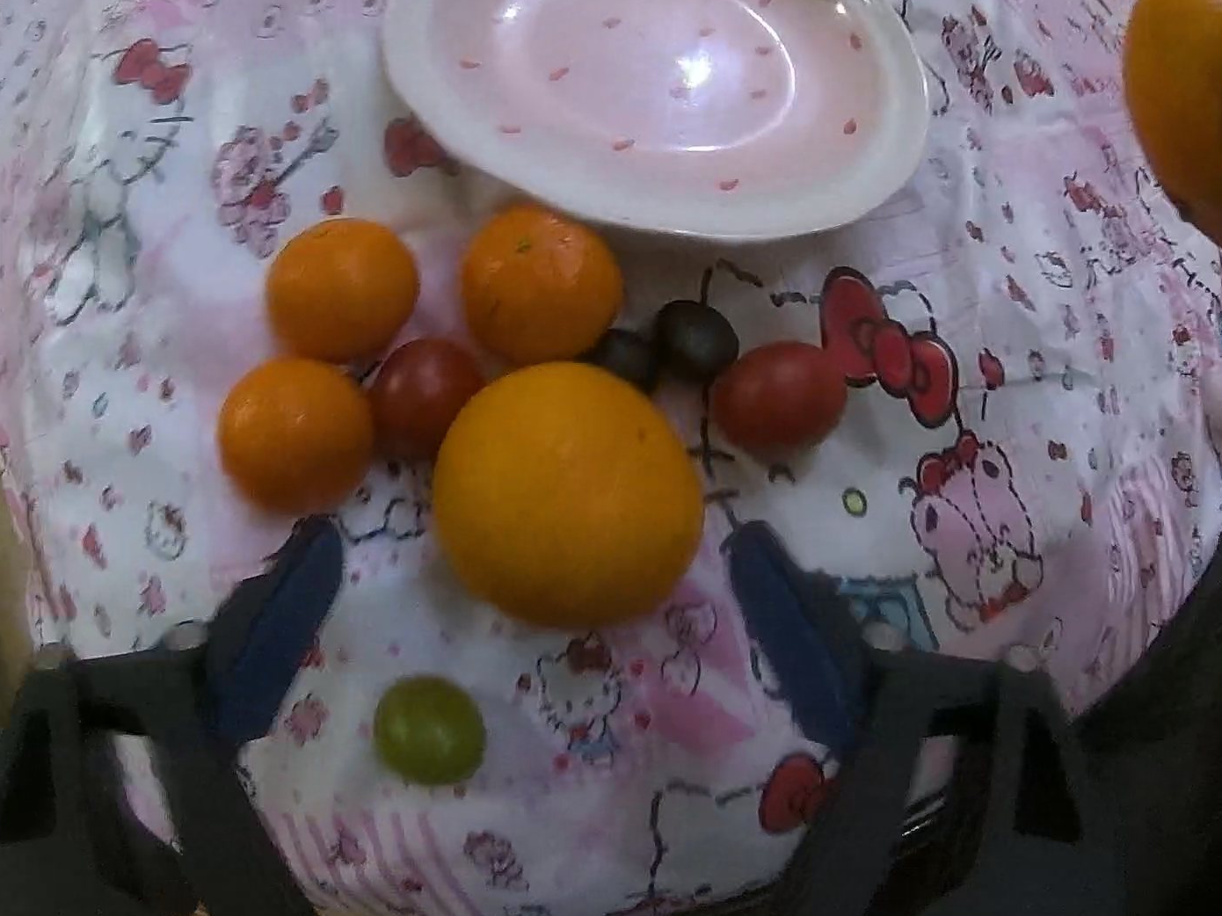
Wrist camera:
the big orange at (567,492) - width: 5.9 centimetres.
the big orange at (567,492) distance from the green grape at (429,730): 7.2 centimetres.
